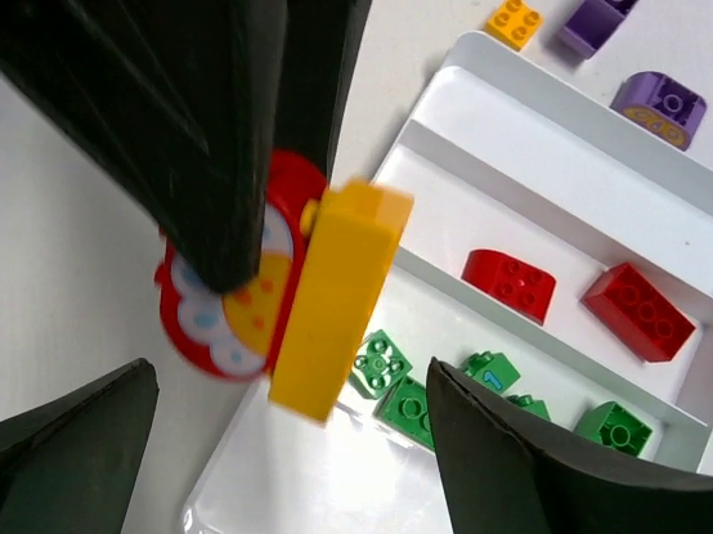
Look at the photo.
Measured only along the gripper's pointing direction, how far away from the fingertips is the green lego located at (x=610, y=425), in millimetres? Roughly 69mm ahead of the tips.
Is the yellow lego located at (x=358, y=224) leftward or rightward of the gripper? The yellow lego located at (x=358, y=224)? right.
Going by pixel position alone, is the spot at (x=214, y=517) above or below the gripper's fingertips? The spot at (x=214, y=517) appears below the gripper's fingertips in the photo.
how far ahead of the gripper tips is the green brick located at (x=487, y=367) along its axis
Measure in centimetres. 8.8cm ahead.
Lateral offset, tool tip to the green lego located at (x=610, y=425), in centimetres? Looks like 19.9cm right.
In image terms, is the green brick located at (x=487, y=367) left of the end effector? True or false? False
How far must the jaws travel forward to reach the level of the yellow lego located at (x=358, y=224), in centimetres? I'd say 1.3cm.
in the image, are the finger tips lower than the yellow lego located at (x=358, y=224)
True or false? True.
